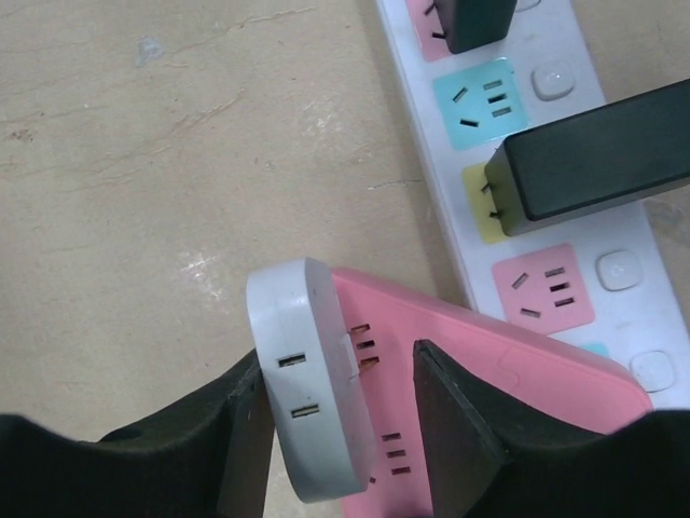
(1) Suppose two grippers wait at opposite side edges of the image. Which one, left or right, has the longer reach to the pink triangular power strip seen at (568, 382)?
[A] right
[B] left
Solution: [B] left
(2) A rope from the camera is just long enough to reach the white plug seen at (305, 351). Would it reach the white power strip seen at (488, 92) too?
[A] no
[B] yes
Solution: [A] no
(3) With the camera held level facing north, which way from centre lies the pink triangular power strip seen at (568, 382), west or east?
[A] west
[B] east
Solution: [B] east
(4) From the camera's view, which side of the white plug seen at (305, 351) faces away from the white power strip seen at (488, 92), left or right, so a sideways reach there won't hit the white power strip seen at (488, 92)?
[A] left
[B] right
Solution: [A] left
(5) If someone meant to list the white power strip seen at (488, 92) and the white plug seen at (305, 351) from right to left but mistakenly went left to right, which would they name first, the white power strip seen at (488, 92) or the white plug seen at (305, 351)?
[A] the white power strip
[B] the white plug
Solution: [B] the white plug
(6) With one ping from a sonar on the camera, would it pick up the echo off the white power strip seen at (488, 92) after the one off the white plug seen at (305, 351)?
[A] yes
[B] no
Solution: [A] yes
